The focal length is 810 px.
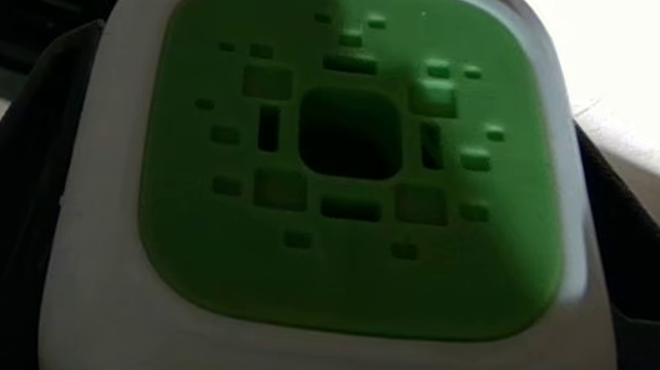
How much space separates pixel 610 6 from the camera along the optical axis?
28.2cm

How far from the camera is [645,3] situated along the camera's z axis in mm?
283

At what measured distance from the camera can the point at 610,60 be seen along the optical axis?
11.64 inches

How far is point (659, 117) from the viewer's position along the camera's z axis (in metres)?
0.32

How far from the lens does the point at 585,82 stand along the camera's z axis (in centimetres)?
30.0

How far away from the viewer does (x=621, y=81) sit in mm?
303

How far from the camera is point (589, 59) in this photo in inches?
11.58
